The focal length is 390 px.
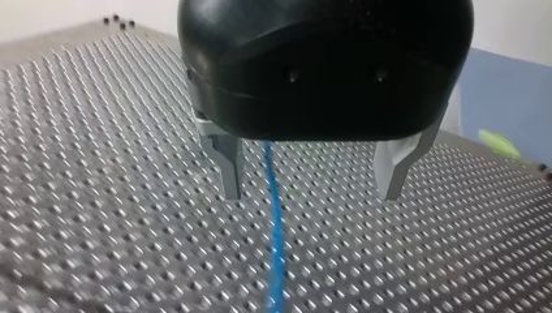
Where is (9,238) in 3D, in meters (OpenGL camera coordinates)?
(-0.178, -0.048, -0.262)

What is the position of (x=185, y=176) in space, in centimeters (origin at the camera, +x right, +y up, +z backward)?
(-8.8, -1.1, -37.0)

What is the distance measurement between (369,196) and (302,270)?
0.15m

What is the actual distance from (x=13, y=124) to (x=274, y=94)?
1.217 feet

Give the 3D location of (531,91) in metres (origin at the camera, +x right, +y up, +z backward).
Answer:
(0.593, 0.172, -0.933)

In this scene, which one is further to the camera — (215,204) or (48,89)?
(48,89)

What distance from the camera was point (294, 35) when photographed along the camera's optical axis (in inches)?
2.95

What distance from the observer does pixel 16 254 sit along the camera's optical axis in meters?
0.25

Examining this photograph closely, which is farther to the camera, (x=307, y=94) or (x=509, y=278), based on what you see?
(x=509, y=278)

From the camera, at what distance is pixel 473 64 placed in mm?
990

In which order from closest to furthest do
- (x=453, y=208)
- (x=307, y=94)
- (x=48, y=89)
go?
(x=307, y=94) → (x=48, y=89) → (x=453, y=208)

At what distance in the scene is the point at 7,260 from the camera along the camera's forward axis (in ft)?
0.81

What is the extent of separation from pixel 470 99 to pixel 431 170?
43.5 centimetres

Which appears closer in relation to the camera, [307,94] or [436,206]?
[307,94]

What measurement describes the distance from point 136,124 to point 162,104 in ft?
0.20

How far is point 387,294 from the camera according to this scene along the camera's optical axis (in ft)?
1.05

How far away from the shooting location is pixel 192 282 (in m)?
0.27

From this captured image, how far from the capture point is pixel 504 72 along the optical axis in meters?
0.98

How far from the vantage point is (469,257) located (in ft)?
1.28

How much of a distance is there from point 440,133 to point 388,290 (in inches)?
16.30

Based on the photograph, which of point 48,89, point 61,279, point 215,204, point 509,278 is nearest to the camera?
point 61,279

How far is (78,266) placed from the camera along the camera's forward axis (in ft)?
0.85

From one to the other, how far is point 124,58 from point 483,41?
0.91 metres
